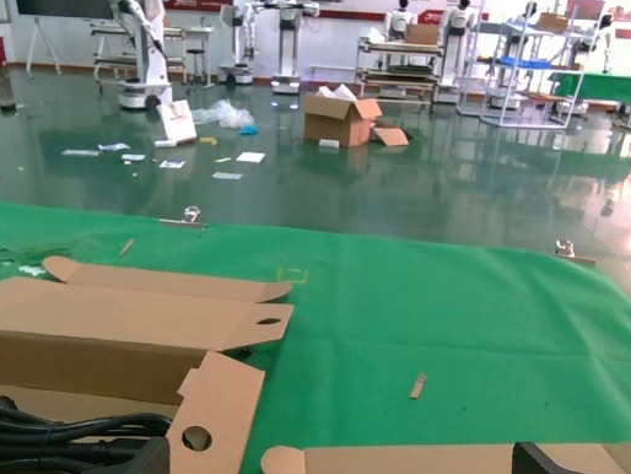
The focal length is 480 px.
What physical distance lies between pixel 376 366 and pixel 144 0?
536.6 centimetres

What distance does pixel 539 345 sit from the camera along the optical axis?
517mm

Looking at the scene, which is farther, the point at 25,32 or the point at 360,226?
the point at 25,32

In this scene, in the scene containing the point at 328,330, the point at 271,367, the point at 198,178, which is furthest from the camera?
the point at 198,178

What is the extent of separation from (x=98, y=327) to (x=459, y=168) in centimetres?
361.7

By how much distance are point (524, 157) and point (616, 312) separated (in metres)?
3.853

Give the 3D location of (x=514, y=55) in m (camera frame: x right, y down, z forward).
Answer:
(2.043, -1.855, 4.944)

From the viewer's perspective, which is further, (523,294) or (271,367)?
(523,294)

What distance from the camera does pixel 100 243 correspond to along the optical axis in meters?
0.671

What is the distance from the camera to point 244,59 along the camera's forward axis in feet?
18.470

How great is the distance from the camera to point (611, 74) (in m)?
4.606

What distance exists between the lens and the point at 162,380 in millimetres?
401

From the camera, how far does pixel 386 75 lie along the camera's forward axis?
524.0 centimetres

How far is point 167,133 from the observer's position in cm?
396.0

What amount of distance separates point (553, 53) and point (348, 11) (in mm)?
2239

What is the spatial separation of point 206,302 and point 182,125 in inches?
150.06

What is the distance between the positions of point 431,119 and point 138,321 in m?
4.980

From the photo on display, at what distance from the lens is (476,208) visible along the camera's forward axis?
305.5 cm

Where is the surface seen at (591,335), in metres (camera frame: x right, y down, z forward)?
(0.311, 0.112, 0.538)

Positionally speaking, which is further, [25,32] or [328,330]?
[25,32]

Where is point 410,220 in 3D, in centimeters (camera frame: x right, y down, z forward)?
(56.1, -9.7, 285.4)

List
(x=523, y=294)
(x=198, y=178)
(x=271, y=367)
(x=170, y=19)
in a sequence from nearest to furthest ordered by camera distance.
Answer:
(x=271, y=367), (x=523, y=294), (x=198, y=178), (x=170, y=19)

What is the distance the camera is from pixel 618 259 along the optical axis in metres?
2.517
